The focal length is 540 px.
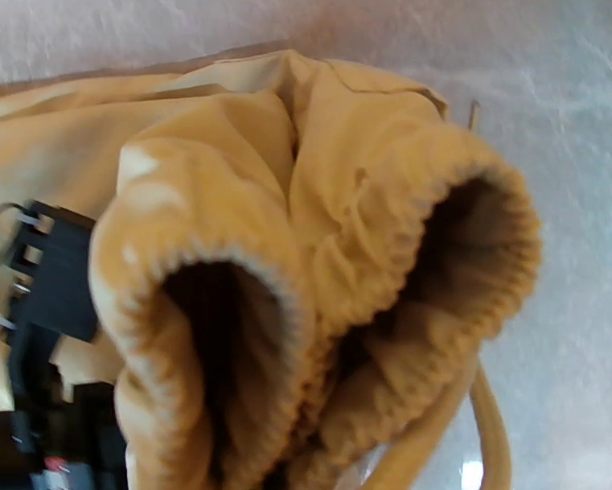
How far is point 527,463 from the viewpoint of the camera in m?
0.26

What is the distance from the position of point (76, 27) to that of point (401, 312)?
0.28 meters

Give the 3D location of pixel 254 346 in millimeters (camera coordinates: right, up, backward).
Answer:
(-6, -12, -63)

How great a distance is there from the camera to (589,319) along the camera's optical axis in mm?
247

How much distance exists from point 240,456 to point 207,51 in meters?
0.24

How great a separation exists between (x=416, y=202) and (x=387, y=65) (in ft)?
0.70

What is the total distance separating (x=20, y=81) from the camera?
0.911ft

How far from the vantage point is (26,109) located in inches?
10.92

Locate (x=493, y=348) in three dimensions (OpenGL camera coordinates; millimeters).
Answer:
(95, -52, -255)

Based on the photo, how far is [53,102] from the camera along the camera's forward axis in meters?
0.28

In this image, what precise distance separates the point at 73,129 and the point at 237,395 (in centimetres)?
25.3

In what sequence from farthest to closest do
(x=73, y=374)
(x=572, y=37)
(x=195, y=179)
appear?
(x=73, y=374)
(x=572, y=37)
(x=195, y=179)

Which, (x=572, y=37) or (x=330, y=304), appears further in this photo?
(x=572, y=37)

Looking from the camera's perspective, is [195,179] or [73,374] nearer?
[195,179]

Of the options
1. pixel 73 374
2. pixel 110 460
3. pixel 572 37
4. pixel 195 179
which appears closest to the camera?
pixel 195 179

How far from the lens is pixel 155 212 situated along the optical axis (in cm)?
5.5

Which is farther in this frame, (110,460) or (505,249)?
(110,460)

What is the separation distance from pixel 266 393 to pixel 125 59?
0.832ft

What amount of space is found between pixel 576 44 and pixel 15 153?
1.042 ft

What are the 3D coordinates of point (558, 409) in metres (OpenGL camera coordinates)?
(0.137, -0.086, -0.252)

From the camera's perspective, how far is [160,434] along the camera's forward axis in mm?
58

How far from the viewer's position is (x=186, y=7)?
0.854 feet

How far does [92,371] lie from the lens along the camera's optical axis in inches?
10.96
